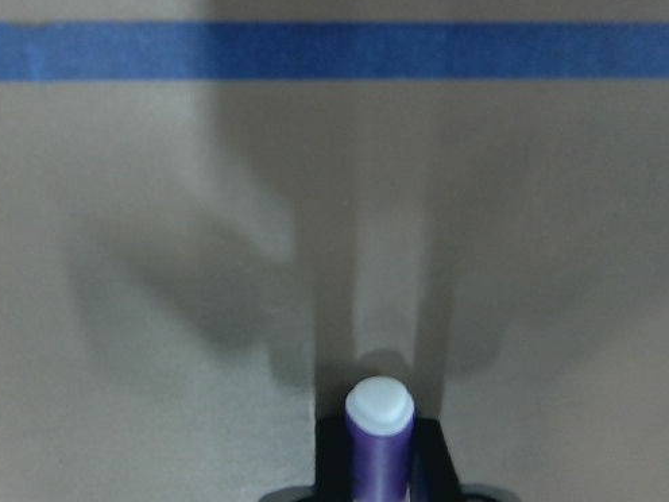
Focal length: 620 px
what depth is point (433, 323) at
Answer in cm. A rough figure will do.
In camera coordinates, point (433, 323) has a depth of 14 cm.

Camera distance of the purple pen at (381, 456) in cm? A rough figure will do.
The camera is separated from the purple pen at (381, 456) by 14 cm.

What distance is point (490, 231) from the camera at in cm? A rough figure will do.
In camera coordinates, point (490, 231) has a depth of 13 cm.

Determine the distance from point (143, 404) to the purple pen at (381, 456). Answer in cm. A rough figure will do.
Straight-line distance, point (143, 404) to the purple pen at (381, 456): 6 cm.

